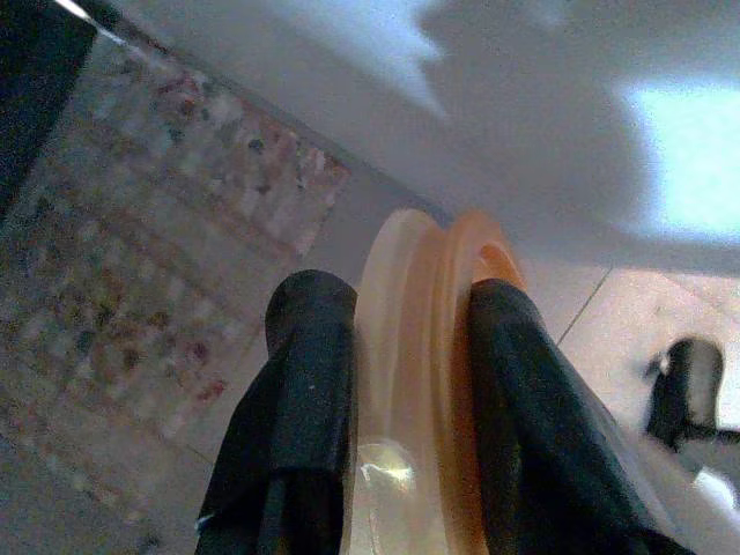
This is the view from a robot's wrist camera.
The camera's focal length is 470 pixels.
Input: What's the length of the vector from the spot at pixel (663, 304) to the spot at pixel (459, 402), in centimetres? Roughly is fine. Say it as you would aloud.
Output: Sixty-four centimetres
Input: How far back from the spot at pixel (459, 402) is the spot at pixel (200, 239) along the optical axis, in centimetres? Roughly is fine. Say it as you would aloud.
Output: Sixty-one centimetres
Input: How far is the spot at pixel (231, 250) located from the spot at pixel (459, 525), in centimetres? Roughly is fine. Say it as you would aloud.
Output: Sixty-six centimetres
Input: Does the spot at pixel (219, 98) sit beyond the 30 centimetres mark from the camera? (Y/N)
Output: Y
